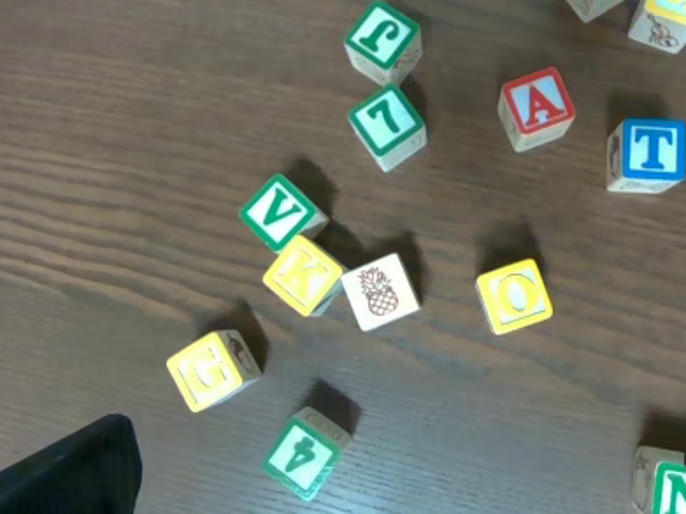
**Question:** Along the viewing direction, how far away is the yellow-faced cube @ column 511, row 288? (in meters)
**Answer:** 0.275 m

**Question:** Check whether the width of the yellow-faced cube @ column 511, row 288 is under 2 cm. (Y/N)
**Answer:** N

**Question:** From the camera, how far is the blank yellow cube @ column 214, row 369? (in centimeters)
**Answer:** 28.0 cm

